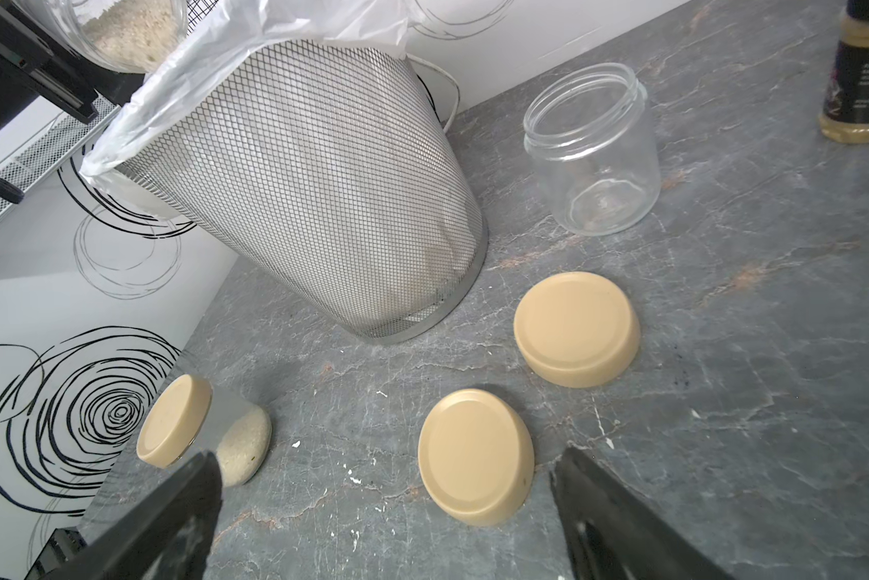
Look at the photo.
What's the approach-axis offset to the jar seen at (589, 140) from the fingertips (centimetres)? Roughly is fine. The jar seen at (589, 140) is 19 cm ahead.
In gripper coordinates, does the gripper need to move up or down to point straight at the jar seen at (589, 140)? In the tool frame, pointing straight at the jar seen at (589, 140) requires the gripper to move up.
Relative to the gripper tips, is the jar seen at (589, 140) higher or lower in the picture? The jar seen at (589, 140) is higher in the picture.
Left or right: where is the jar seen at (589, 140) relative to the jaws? Looks like right.
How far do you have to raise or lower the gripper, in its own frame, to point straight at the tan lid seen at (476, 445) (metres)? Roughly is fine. For the arm to point straight at the tan lid seen at (476, 445), its up/down shift in the tool frame is 0.13 m down.
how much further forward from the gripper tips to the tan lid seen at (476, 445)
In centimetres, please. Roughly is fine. Estimated 11 cm.
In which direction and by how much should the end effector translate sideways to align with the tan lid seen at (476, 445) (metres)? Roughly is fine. 0.06 m right to line up with the tan lid seen at (476, 445).
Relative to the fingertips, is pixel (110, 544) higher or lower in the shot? In the shot, pixel (110, 544) appears lower than the fingertips.
